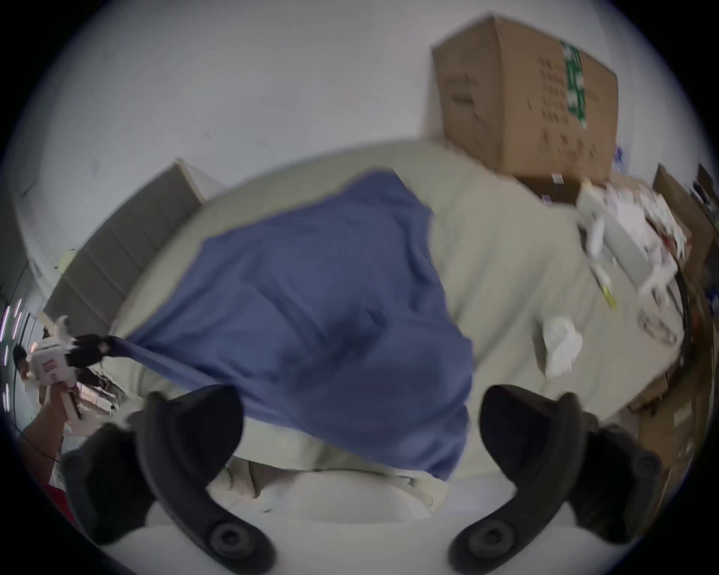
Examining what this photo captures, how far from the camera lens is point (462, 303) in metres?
0.244

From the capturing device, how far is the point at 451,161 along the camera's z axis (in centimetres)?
55.3

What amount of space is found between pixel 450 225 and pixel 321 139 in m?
0.920

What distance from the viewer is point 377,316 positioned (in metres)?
0.253

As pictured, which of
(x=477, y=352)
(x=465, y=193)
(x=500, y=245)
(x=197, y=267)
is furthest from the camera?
(x=197, y=267)

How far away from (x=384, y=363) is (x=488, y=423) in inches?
5.78

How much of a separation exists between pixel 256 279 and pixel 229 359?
0.149 meters

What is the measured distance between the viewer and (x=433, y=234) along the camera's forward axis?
0.337 metres

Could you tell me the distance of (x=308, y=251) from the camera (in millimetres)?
359

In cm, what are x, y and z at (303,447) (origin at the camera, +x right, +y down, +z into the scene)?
(-5.8, 16.7, 17.6)

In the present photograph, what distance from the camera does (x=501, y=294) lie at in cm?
23.8

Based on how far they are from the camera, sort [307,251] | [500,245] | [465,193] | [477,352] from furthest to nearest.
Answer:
1. [465,193]
2. [307,251]
3. [500,245]
4. [477,352]

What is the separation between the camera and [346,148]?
92.6cm

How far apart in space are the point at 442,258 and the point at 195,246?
0.748 meters

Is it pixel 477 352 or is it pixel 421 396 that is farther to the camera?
pixel 477 352

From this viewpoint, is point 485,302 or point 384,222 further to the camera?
point 384,222

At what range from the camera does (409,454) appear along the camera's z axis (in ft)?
0.476

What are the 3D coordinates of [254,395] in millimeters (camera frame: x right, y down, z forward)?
(-126, 130, 214)

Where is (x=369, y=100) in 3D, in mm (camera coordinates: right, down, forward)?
(45, -880, 741)

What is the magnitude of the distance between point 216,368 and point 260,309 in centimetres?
11.0

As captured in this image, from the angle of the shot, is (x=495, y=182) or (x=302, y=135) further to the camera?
(x=302, y=135)

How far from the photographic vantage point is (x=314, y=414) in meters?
0.186

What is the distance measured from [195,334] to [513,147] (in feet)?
2.753
